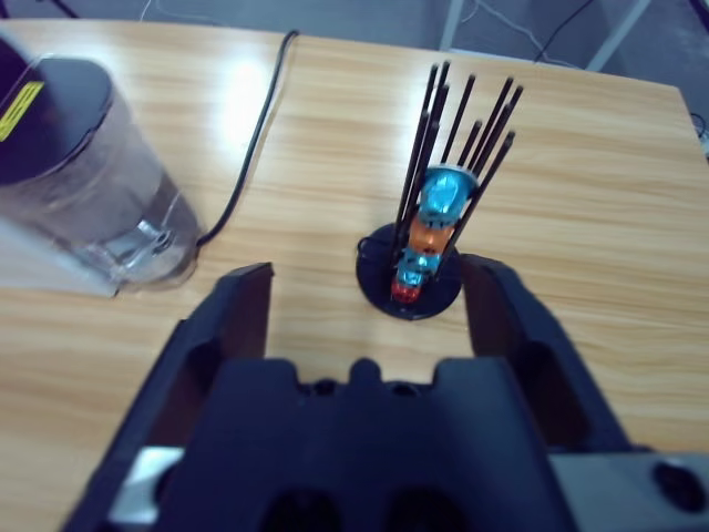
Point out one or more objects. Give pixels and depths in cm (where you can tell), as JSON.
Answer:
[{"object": "water tank", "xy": [83, 166]}, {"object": "capsule rack", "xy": [427, 233], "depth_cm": 20.4}]

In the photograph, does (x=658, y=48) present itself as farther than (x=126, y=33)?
Yes

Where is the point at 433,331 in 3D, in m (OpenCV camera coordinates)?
(0.068, 0.049, 0.322)

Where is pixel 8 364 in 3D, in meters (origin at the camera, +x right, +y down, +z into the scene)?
(-0.325, 0.076, 0.288)

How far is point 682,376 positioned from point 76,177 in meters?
0.519

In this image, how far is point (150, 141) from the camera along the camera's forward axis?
1.297 feet

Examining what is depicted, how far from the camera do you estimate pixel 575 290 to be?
0.345 meters

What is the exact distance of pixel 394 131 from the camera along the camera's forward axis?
419 mm

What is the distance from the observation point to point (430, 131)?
0.528 feet

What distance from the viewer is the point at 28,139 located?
179 mm

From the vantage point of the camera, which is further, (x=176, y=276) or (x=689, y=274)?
(x=689, y=274)

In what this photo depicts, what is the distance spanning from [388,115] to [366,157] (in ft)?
0.253

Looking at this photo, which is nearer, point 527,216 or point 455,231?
point 455,231

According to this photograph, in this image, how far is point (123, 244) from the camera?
247 mm

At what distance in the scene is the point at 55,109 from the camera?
0.620 feet

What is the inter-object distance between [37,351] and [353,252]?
311 mm

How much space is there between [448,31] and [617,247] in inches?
60.54

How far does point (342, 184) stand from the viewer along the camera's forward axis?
38.4 centimetres
